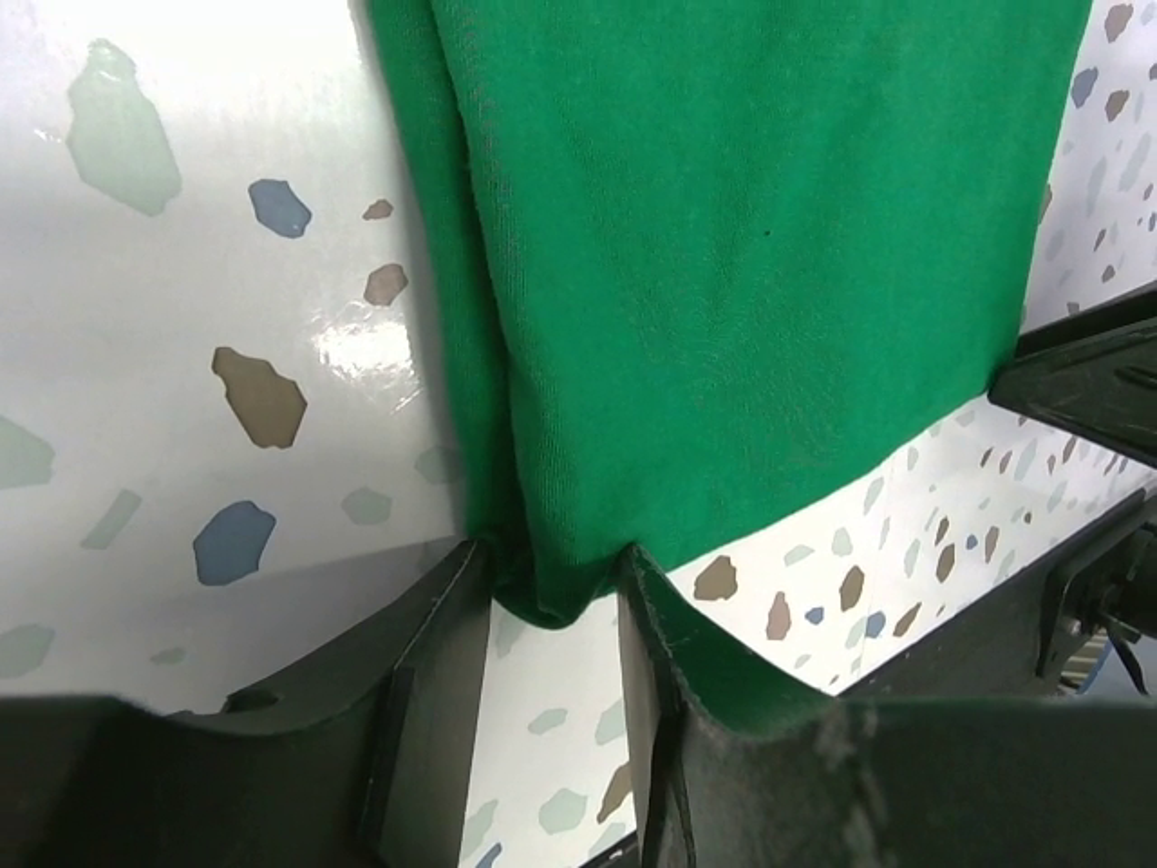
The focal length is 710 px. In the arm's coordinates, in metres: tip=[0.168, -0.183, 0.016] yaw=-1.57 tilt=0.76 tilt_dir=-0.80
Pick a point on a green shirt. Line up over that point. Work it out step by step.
Green shirt: pixel (724, 272)
Where the gripper would land: (551, 556)
Offset right in the picture ≈ 0.050 m
Offset up in the picture ≈ 0.055 m
Picture right, in the arm's axes = (cos(yaw), sin(yaw)) = (cos(-1.57), sin(-1.57)) = (0.001, -1.000)
Picture up, in the arm's axes = (-sin(yaw), cos(yaw)) = (1.000, 0.001)
Move = offset right × picture right + offset up × picture up = 0.050 × (0.001, -1.000) + 0.055 × (1.000, 0.001) = (0.055, -0.050) m
Target = tip + move = (0.168, -0.183) + (0.055, -0.050) = (0.223, -0.233) m
Length of the move = √(0.055² + (-0.050)²) = 0.074 m
Lined up before moving (within 0.02 m)? 0.074 ≥ 0.02, so no
